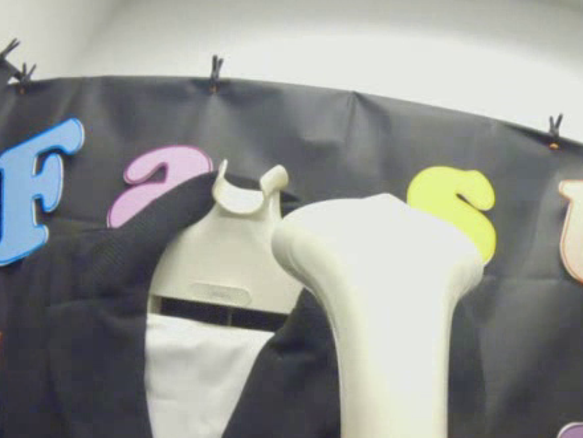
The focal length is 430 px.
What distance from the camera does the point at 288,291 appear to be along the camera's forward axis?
30.9 cm

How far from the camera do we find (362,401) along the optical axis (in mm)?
109

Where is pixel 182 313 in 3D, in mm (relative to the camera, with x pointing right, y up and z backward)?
(-84, -77, -312)

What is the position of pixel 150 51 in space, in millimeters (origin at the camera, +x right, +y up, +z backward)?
(-532, 692, -1389)

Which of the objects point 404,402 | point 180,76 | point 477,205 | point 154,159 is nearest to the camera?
point 404,402

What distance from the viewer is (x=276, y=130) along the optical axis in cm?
87.1

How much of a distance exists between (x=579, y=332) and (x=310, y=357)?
697 millimetres

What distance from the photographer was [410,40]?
48.15 inches

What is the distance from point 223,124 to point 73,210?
364 mm

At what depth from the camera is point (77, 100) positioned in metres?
0.927

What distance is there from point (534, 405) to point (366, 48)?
46.69 inches

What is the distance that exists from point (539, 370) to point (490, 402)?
0.405 ft

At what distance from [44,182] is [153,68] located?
2.216 feet

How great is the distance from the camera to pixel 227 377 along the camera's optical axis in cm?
27.2

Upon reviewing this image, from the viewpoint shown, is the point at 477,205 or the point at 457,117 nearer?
the point at 477,205

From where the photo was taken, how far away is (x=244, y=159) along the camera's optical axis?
2.785 ft

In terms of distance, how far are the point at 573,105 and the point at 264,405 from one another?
45.11 inches

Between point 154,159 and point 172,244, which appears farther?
point 154,159

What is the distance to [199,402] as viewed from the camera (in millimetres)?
264

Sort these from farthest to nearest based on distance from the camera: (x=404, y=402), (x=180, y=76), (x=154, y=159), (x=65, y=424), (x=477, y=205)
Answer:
(x=180, y=76)
(x=154, y=159)
(x=477, y=205)
(x=65, y=424)
(x=404, y=402)

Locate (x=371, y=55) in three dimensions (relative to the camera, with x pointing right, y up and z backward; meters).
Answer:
(0.207, 0.574, -1.215)

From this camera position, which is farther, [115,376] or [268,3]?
[268,3]

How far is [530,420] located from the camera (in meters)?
0.624
